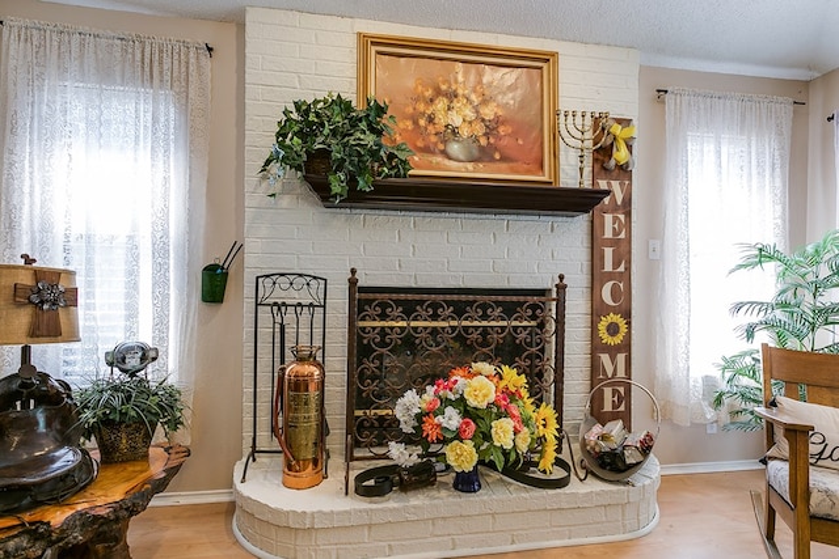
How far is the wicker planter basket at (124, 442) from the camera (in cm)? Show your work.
Edges: (94, 438), (153, 438)
Physical size ≈ 23.5 cm
Size in the image = 153 - 94 = 59 px
Focal length ≈ 490 px
Depth = focal length · physical size / size in the image = 490 · 23.5 / 59 = 195.2 cm
